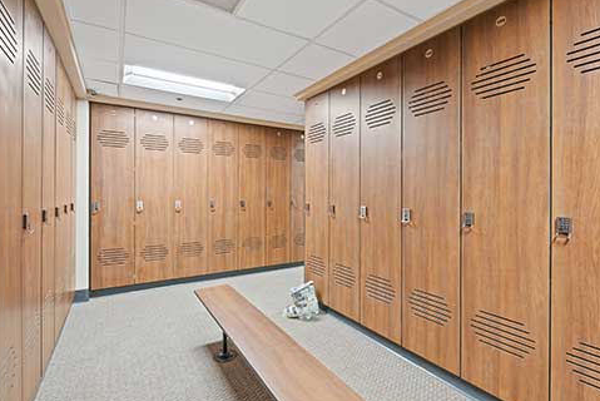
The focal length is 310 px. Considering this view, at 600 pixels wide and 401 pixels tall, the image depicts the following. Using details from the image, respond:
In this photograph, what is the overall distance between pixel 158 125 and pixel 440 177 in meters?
4.16

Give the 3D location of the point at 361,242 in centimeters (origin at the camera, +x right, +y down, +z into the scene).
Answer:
(67, 45, 337)

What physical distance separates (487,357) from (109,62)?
13.8 ft

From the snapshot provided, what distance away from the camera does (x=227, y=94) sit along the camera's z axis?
13.8 feet

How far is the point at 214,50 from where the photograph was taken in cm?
287

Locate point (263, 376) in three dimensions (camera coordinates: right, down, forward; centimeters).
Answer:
(-20, 99, 177)

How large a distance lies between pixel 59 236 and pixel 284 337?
7.77ft

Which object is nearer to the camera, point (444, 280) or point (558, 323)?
point (558, 323)

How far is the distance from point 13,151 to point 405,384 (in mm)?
3022

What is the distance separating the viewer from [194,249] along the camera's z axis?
5.17 meters

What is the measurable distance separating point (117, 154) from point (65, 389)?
10.3 feet

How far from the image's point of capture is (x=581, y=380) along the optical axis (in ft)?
5.72

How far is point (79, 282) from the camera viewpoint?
4.26 meters

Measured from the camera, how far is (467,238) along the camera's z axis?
2.34 m

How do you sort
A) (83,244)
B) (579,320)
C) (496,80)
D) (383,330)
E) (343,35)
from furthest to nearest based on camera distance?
(83,244) → (383,330) → (343,35) → (496,80) → (579,320)

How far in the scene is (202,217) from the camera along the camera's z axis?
206 inches

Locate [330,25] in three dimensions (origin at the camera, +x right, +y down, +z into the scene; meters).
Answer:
(0.24, -1.38, 2.43)

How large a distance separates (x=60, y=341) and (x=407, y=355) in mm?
3362

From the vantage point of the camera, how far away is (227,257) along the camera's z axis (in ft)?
18.0

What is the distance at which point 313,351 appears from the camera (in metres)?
2.96

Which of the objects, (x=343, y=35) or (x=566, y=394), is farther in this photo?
(x=343, y=35)

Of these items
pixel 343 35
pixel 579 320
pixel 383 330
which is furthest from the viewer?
pixel 383 330

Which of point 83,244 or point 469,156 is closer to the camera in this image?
point 469,156
